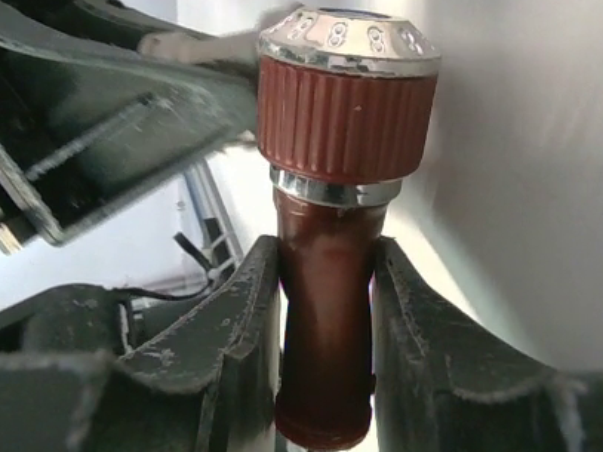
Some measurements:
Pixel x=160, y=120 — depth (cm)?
Roughly 17.7 cm from the viewpoint.

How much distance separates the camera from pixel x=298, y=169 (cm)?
Depth: 11.6 cm.

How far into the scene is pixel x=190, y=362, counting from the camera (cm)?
About 7.7 cm from the camera.

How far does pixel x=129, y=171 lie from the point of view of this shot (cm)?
Its depth is about 18.9 cm.

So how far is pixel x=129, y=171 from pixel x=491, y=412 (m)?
Roughly 0.164 m.

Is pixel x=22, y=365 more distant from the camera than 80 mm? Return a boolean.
False

